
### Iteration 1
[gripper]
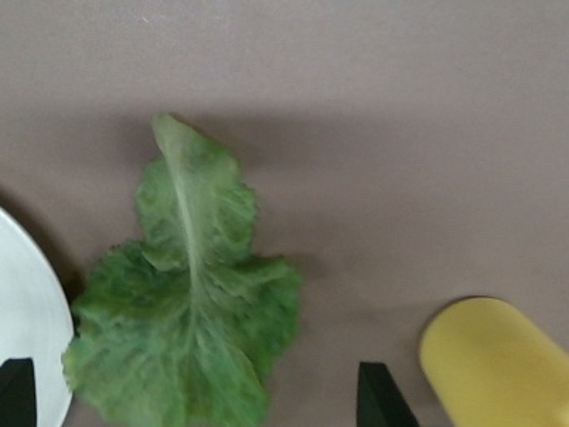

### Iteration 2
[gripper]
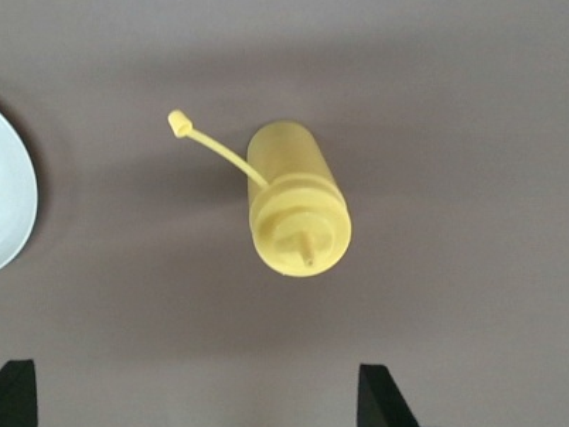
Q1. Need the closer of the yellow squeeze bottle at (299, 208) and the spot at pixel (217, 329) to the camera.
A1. the yellow squeeze bottle at (299, 208)

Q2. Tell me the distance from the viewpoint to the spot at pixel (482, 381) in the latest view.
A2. 61.7 centimetres

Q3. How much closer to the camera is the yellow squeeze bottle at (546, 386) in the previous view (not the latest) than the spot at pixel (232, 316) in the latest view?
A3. 32.5 centimetres

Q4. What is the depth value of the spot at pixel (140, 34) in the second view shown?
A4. 43.9 centimetres

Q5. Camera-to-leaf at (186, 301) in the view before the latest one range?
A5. 28.3 centimetres

